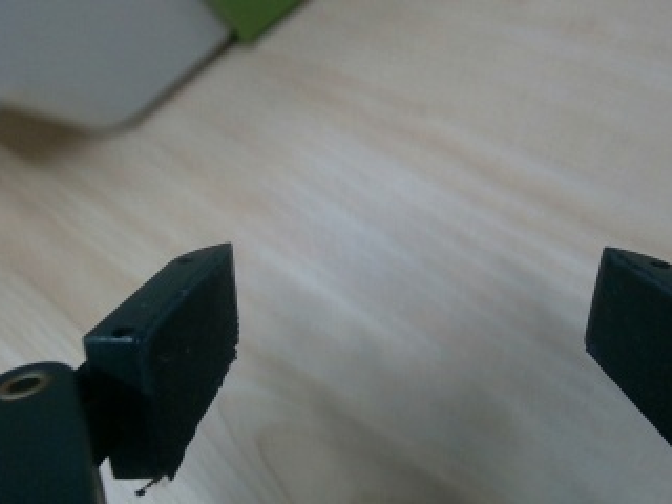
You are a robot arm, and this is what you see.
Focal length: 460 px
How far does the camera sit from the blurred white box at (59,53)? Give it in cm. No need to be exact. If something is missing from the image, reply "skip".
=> The blurred white box at (59,53) sits about 16 cm away.
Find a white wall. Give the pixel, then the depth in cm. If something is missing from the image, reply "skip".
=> skip
